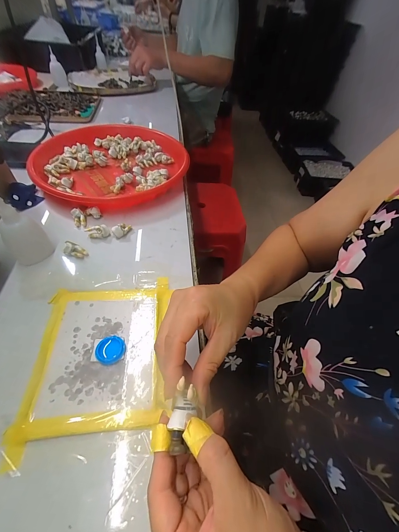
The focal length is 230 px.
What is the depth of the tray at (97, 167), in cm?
45.6
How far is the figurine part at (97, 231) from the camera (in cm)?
35.1
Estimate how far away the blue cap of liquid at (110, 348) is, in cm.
24.6
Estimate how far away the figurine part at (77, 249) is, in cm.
32.6
